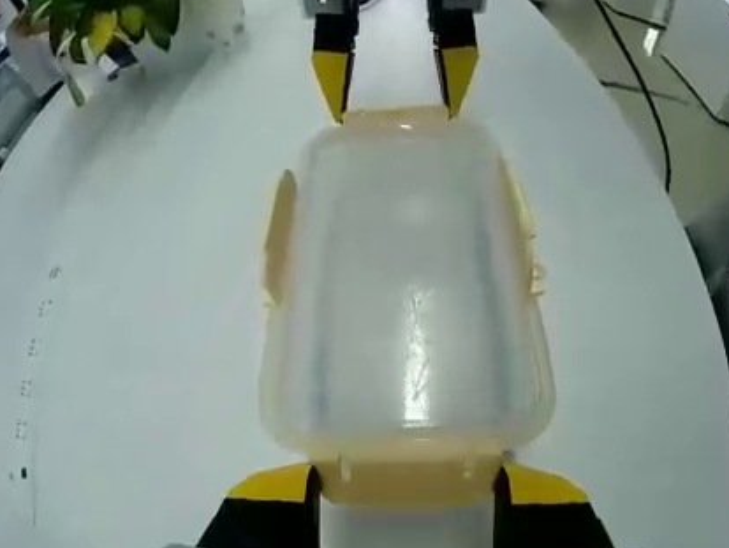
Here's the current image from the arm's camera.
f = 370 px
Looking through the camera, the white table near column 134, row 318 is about 25.9 cm away.
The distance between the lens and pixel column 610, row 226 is 23.4 cm.
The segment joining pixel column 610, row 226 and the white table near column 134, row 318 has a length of 37.7 cm.
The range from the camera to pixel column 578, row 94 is 31.7 cm.
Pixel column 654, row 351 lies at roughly 18.4 cm from the camera.
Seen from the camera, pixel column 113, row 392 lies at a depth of 23.1 cm.
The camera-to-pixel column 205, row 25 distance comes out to 41.6 cm.
